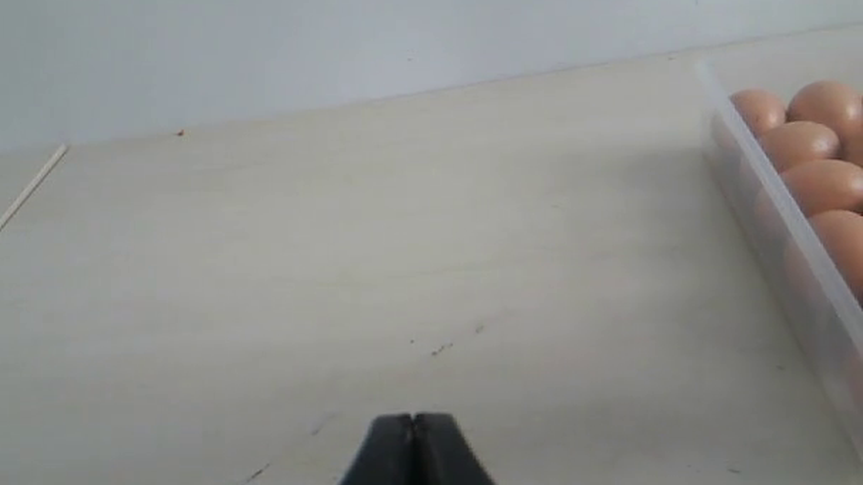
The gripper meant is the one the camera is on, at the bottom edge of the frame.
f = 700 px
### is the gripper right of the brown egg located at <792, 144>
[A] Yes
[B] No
B

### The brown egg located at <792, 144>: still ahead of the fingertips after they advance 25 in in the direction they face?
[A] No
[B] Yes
A

